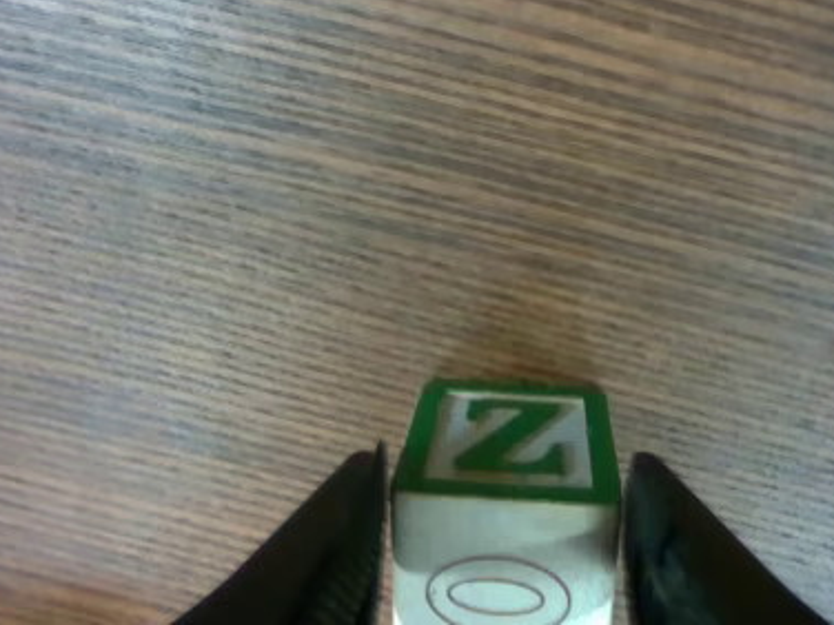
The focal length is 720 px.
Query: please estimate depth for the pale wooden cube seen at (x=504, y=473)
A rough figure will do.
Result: 9 centimetres
